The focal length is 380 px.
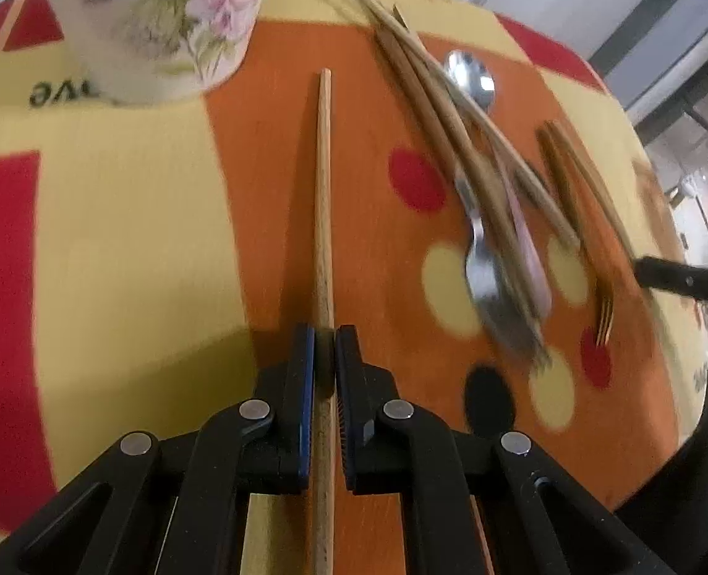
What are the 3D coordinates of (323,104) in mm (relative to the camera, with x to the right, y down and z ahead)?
(-14, -87, 168)

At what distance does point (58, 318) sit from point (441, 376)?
15.0 cm

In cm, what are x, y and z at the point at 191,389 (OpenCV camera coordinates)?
(-5.4, 3.6, 11.9)

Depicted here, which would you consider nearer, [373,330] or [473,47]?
[373,330]

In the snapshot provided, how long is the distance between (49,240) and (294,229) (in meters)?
0.101

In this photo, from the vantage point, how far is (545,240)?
0.191 m

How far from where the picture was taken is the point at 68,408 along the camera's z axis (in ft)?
0.333

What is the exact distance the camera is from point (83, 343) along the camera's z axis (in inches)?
4.32

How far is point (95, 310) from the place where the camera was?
0.375 feet

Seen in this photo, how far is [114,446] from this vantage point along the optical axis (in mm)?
62

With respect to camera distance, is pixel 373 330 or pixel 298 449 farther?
pixel 373 330

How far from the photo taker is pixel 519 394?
0.158 m

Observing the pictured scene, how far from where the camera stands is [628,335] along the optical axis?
0.642 ft

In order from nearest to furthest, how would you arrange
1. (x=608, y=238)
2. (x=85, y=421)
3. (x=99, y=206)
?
1. (x=85, y=421)
2. (x=99, y=206)
3. (x=608, y=238)

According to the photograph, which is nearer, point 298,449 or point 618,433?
point 298,449

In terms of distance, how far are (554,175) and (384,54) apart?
0.430 feet

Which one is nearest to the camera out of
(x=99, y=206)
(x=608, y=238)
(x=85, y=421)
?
(x=85, y=421)

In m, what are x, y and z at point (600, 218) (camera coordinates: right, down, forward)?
(0.169, -0.042, 0.217)

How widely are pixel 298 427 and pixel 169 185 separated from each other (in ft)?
0.365

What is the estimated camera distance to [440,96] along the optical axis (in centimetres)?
18.8

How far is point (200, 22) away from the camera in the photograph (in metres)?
0.109

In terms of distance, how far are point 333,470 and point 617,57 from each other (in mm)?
925

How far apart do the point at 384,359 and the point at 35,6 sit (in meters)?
0.316
